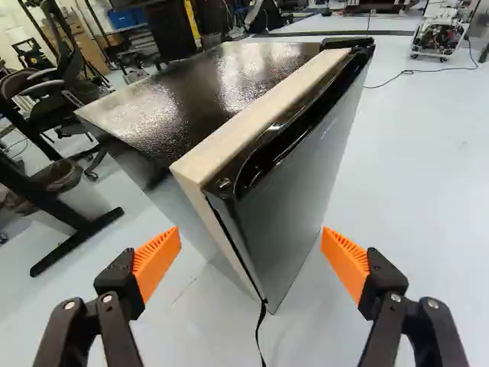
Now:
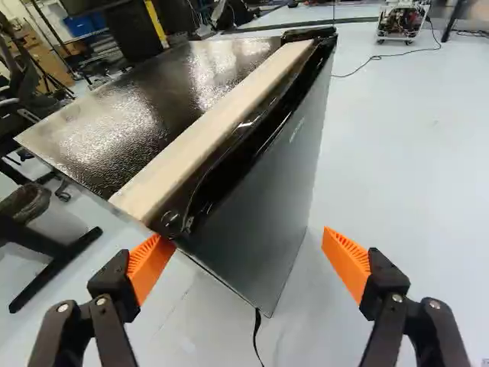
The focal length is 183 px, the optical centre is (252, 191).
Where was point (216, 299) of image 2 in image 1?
[223, 289]
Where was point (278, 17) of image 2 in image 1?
[311, 25]
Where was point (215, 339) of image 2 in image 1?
[217, 326]
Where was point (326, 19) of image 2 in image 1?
[360, 30]
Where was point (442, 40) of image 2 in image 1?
[480, 60]
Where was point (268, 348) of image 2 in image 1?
[269, 343]
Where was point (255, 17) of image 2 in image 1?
[288, 23]
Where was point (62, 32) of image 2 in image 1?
[104, 23]
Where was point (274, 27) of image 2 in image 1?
[306, 34]
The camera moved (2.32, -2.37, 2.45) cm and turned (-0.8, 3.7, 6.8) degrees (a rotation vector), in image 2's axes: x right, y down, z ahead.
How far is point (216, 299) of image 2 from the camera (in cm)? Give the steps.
Same point in image 1: (223, 289)
Lens distortion: small
Corrected for the turn = (223, 289) rotated by (0.8, -3.7, -6.8) degrees = (223, 290)
Disparity in y = 290 - 299 = -9 px, too small to triangulate
Estimated depth ≈ 77.8 cm
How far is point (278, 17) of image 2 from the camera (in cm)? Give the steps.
Same point in image 1: (311, 25)
Lens distortion: small
Corrected for the turn = (311, 25) rotated by (0.8, -3.7, -6.8) degrees = (279, 18)
Disparity in x = 279 - 278 = 1 px, too small to triangulate
Estimated depth ≈ 459.6 cm
